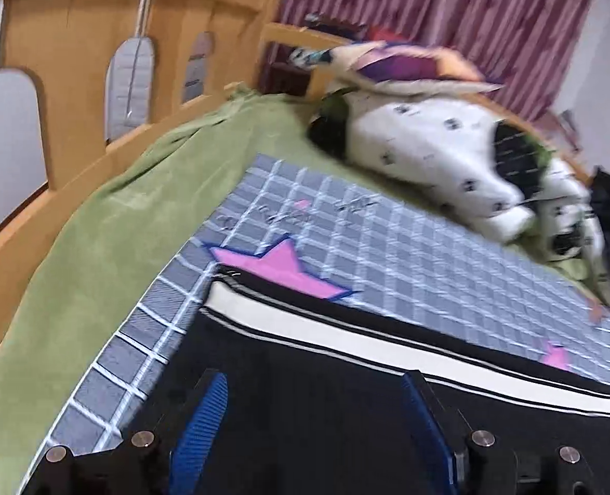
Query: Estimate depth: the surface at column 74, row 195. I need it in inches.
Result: approximately 12.7 inches
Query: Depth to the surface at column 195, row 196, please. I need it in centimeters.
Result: approximately 43.3 centimeters
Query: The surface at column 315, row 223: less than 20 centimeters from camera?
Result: no
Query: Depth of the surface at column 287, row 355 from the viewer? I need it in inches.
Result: approximately 10.6 inches
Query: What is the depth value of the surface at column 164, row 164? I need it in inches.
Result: approximately 18.5 inches
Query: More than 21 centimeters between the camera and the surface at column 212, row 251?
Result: yes
